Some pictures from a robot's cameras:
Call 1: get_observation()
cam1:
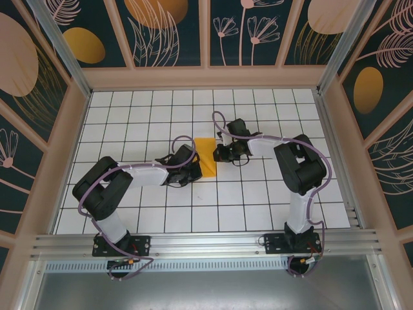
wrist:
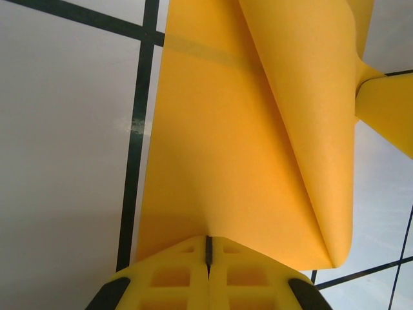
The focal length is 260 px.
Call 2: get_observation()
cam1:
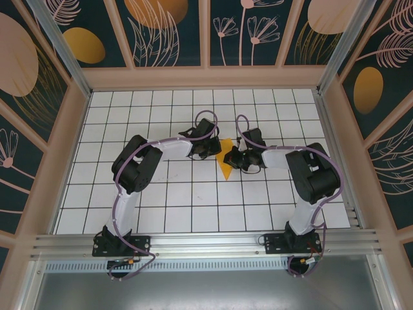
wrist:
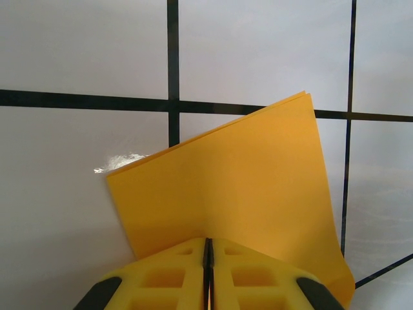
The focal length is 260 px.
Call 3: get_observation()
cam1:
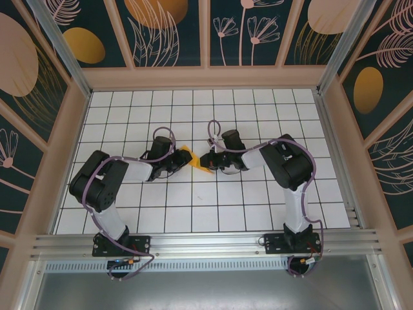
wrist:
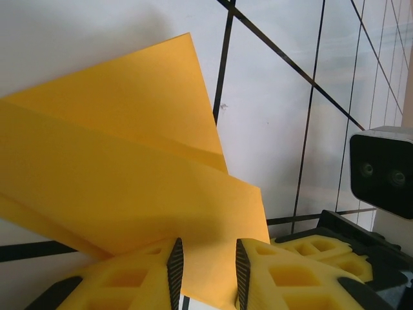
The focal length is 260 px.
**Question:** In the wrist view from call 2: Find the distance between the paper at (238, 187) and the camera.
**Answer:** Along the camera's viewing axis, the paper at (238, 187) is 10.1 centimetres out.

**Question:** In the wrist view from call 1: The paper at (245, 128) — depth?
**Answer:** The paper at (245, 128) sits 9.6 centimetres from the camera.

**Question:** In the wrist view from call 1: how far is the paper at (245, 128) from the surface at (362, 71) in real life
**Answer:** The Euclidean distance from the surface at (362, 71) to the paper at (245, 128) measures 6.0 centimetres.

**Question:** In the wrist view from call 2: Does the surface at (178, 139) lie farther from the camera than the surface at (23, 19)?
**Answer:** yes

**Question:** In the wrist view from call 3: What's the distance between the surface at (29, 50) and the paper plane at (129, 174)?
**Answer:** The straight-line distance between the surface at (29, 50) and the paper plane at (129, 174) is 4.0 centimetres.

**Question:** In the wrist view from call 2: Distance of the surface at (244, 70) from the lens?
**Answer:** The range from the camera to the surface at (244, 70) is 9.8 centimetres.

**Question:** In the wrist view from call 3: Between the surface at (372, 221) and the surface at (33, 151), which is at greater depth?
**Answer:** Measured from the camera, the farther of the surface at (372, 221) and the surface at (33, 151) is the surface at (372, 221).

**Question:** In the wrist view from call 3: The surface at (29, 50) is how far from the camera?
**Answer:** The camera depth at the surface at (29, 50) is 6.2 centimetres.

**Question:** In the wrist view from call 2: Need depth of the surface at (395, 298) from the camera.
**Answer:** As far as I can tell, the surface at (395, 298) is 17.9 centimetres from the camera.

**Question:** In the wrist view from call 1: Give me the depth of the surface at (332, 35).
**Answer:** Along the camera's viewing axis, the surface at (332, 35) is 7.6 centimetres out.

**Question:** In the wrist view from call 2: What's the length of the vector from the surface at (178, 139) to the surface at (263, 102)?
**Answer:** A straight line from the surface at (178, 139) to the surface at (263, 102) would be 4.0 centimetres long.

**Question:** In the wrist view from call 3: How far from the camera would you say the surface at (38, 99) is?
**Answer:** Along the camera's viewing axis, the surface at (38, 99) is 6.2 centimetres out.

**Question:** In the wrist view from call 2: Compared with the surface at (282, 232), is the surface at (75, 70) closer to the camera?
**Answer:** yes

